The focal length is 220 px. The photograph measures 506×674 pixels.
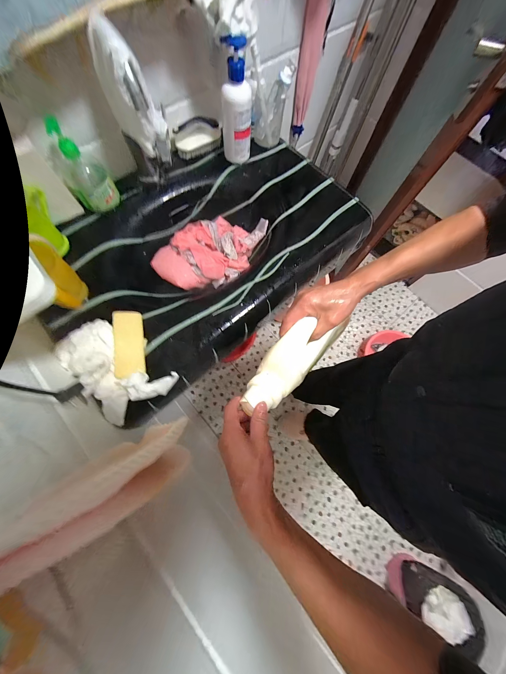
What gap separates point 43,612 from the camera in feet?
0.549

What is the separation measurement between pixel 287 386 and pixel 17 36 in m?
0.641

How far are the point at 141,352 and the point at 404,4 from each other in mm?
1500

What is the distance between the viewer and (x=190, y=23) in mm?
408

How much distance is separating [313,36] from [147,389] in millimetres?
1132

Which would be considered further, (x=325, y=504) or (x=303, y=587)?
(x=325, y=504)

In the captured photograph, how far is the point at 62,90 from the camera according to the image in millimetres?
417

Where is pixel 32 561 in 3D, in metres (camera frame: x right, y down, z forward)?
(-0.134, 0.137, 0.134)

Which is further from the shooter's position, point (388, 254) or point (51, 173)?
point (51, 173)

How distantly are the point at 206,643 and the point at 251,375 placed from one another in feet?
3.261

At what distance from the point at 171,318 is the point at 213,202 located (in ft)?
1.237

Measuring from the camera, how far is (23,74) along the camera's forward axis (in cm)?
38.1

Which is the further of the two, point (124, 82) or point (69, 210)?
point (69, 210)

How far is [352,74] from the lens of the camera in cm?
86.2

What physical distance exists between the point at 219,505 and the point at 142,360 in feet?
1.356

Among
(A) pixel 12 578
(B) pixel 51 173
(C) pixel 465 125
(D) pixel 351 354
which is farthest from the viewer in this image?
(D) pixel 351 354

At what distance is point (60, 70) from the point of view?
15.48 inches

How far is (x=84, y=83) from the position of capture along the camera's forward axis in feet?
1.376

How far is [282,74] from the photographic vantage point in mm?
526

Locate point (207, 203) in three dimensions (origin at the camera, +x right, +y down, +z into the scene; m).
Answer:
(-0.131, -0.382, 0.628)

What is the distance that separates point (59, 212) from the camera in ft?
1.643

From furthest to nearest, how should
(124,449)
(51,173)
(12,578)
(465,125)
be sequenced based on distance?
(465,125), (51,173), (124,449), (12,578)

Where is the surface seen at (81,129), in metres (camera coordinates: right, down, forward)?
(-0.370, -0.449, 0.476)
